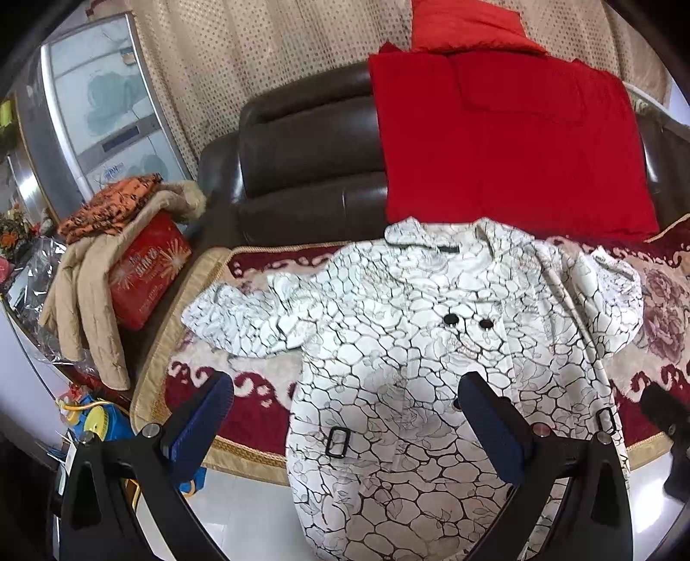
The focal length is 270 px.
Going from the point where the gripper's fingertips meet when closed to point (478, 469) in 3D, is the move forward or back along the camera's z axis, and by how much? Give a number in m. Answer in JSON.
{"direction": "forward", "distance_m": 0.066}

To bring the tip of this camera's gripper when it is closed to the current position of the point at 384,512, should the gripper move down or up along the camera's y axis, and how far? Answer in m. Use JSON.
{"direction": "down", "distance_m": 0.168}

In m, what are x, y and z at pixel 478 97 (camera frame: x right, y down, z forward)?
(0.343, -0.504, 0.464)

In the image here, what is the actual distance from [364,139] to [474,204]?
31.5 centimetres

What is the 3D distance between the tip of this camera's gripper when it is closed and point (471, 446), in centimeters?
20.7

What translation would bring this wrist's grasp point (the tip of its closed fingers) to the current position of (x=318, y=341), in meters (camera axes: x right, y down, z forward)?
(-0.035, 0.029, 0.243)

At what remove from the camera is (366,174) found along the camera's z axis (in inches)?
24.20

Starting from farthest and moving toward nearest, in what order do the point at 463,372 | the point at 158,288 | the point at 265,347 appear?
the point at 158,288
the point at 265,347
the point at 463,372

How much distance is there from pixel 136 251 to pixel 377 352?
1.905ft

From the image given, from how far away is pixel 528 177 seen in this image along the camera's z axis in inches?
18.61

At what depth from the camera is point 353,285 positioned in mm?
445

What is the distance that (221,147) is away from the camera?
80.4 centimetres

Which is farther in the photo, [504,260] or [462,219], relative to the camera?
[462,219]

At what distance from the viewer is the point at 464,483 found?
0.621ft

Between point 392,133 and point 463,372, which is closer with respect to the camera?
point 463,372

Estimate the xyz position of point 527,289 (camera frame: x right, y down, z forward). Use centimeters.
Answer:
(30.0, -1.1, 35.8)

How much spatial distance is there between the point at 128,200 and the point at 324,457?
647 mm

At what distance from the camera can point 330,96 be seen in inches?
23.42

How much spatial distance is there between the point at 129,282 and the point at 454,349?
2.192 feet

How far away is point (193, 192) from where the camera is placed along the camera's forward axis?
73.4 cm

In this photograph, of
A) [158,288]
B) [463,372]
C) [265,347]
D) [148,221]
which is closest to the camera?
[463,372]

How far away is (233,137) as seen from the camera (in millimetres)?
784

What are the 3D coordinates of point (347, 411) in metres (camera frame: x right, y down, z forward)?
(0.004, 0.141, 0.305)

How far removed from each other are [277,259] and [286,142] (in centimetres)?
35.0

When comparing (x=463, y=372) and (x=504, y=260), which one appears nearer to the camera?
(x=463, y=372)

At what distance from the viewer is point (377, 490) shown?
21.1cm

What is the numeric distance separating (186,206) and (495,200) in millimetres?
854
